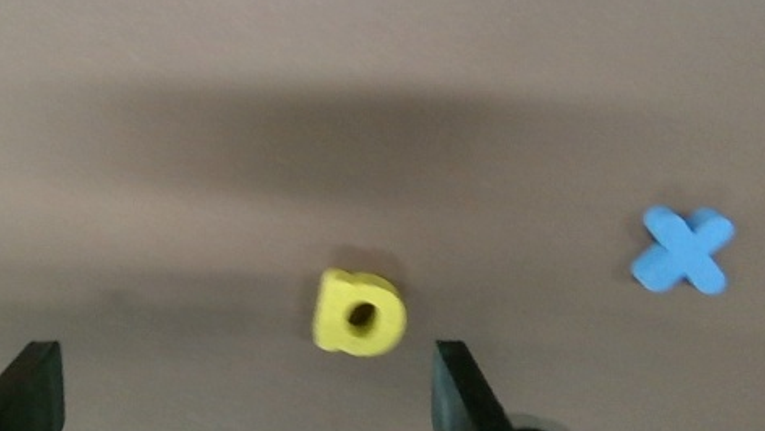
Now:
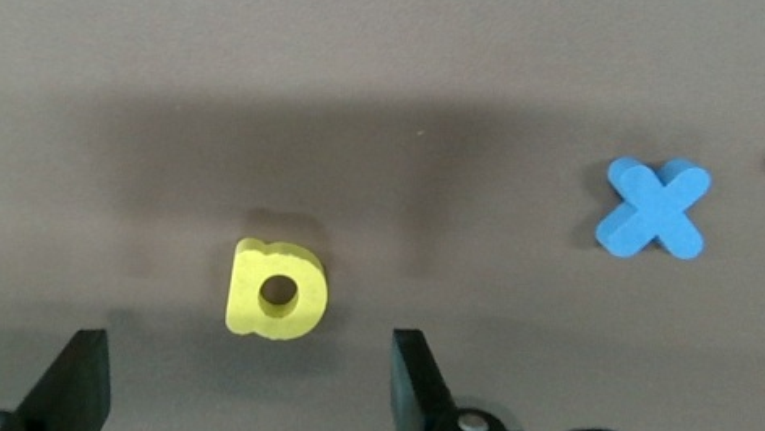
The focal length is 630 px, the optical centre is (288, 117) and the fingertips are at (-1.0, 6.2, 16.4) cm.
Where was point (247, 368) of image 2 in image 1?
[331, 379]
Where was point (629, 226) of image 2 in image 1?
[662, 265]
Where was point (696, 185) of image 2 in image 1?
[721, 233]
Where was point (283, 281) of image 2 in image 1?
[365, 306]
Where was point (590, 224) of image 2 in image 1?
[627, 261]
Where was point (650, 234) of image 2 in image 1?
[680, 272]
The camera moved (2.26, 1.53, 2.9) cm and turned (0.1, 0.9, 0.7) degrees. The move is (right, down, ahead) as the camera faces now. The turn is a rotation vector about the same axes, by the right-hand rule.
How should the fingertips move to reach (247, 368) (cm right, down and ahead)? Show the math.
In image 1: (331, 379)
Lens distortion: small
Corrected for the turn = (331, 379) rotated by (-0.1, -0.9, -0.7) degrees = (324, 380)
Disparity in x = 324 − 247 = 77 px
Pixels from centre = 324 − 288 = 36 px
Depth = (focal length × move right − pixels from centre × move ahead) ÷ disparity = (630 × 2.26 − 36 × 2.9) ÷ 77 = (1423.8 − 104.4) ÷ 77 = 1319.4 ÷ 77 = 17.1 cm
Right of the camera = (x − centre x) × depth ÷ focal length = (247 − 288) × 17.1 ÷ 630 = -1.1 cm
Down from the camera = (y − centre y) × depth ÷ focal length = (368 − 117) × 17.1 ÷ 630 = 6.8 cm
From the fingertips = (right, down, depth) − fingertips = (-1.1, 6.8, 17.1) − (-1.0, 6.2, 16.4) = (-0.1, 0.6, 0.7) cm
Between the fingers? maybe
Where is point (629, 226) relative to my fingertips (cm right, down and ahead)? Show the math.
In image 1: (662, 265)
Lens distortion: small
Corrected for the turn = (662, 265) rotated by (-0.1, -0.9, -0.7) degrees = (651, 260)
Disparity in y = 260 − 226 = 34 px
Pixels from centre = 260 − 117 = 143 px
Depth = (focal length × move down − pixels from centre × move ahead) ÷ disparity = (630 × 1.53 − 143 × 2.9) ÷ 34 = (963.9 − 414.7) ÷ 34 = 549.2 ÷ 34 = 16.2 cm
Right of the camera = (x − centre x) × depth ÷ focal length = (629 − 288) × 16.2 ÷ 630 = 8.8 cm
Down from the camera = (y − centre y) × depth ÷ focal length = (226 − 117) × 16.2 ÷ 630 = 2.8 cm
From the fingertips = (right, down, depth) − fingertips = (8.8, 2.8, 16.2) − (-1.0, 6.2, 16.4) = (9.8, -3.4, -0.2) cm
Between the fingers? no
